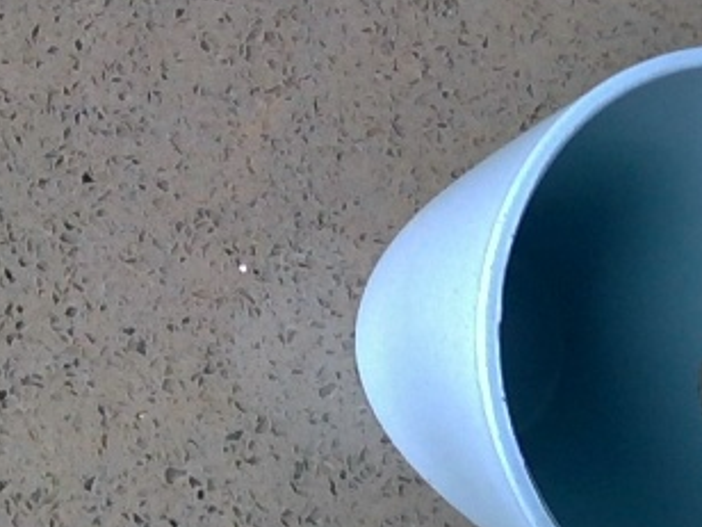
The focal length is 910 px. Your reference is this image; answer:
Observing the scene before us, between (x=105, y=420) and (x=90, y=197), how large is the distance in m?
0.05

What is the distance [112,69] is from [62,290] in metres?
0.05

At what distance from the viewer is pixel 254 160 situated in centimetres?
21.1

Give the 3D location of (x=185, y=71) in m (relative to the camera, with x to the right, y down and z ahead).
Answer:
(-0.039, -0.045, 0.210)

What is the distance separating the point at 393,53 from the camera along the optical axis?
224 millimetres

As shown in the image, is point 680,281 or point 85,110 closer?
point 680,281

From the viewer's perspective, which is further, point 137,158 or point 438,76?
point 438,76

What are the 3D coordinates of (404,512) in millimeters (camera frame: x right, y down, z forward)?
(11, 54, 210)

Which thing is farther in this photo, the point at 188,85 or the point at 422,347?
the point at 188,85

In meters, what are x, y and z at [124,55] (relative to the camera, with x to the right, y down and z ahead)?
(-0.053, -0.049, 0.207)

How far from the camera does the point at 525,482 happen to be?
10.8cm

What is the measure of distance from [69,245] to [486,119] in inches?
4.15

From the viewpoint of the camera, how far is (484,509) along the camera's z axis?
129 millimetres

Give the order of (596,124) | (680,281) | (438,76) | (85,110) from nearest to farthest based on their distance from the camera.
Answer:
1. (596,124)
2. (680,281)
3. (85,110)
4. (438,76)

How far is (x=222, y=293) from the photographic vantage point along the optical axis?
206 millimetres

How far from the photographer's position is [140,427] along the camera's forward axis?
197mm

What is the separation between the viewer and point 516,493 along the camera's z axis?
0.11 metres

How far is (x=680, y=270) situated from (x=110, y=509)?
12.4 cm

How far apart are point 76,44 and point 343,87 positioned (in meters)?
0.07

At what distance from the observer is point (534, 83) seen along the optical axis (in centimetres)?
23.3

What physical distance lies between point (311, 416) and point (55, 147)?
0.08m

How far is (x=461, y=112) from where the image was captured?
0.23 m

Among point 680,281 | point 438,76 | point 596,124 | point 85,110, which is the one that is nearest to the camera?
point 596,124
